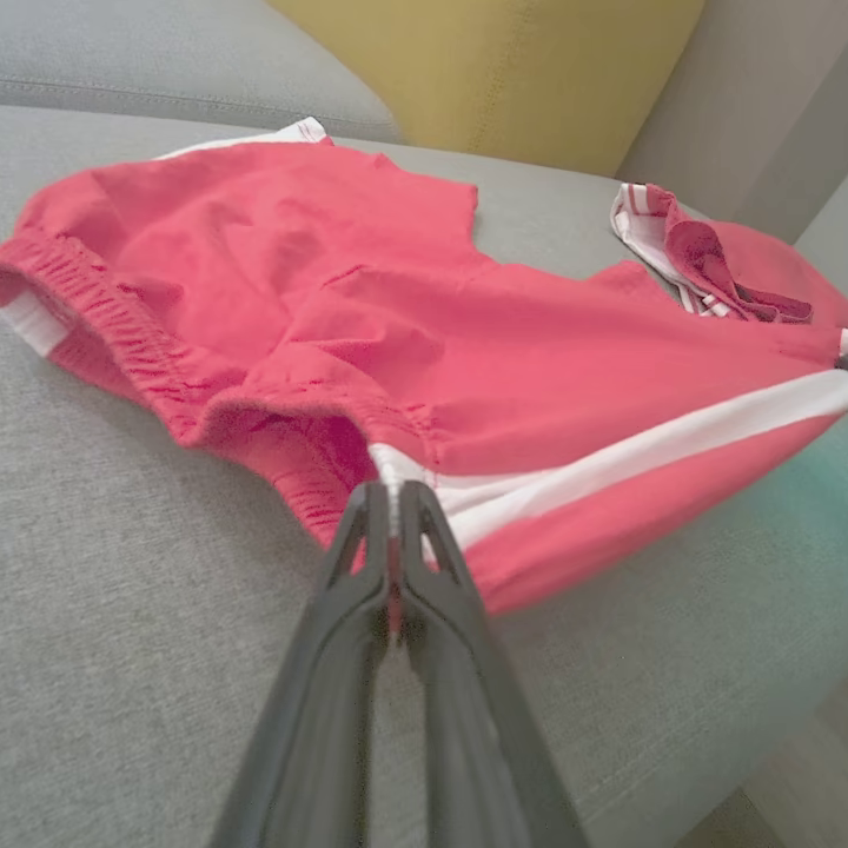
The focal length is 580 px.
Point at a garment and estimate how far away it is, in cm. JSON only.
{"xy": [257, 284], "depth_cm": 22.9}
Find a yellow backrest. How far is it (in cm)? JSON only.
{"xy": [518, 80], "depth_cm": 65.3}
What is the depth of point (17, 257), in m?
0.179
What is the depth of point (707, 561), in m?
0.250
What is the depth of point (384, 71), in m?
0.766
